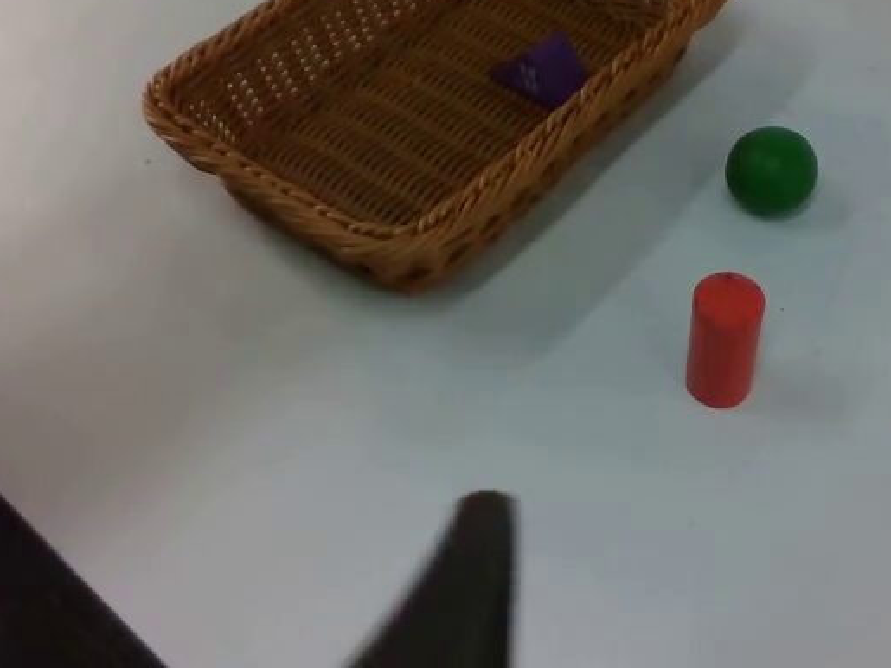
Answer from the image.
> Who's closer to the camera, the red cylinder near (730, 303) or the green ball near (772, 161)?
the red cylinder
> What's the as-the-crow-flies distance from the red cylinder near (730, 303) to the basket near (345, 109)? Round it. Spell it out.
eleven inches
> So how far is the purple block near (549, 71) from the green ball near (772, 161)? Round it. Spell it out.
five inches
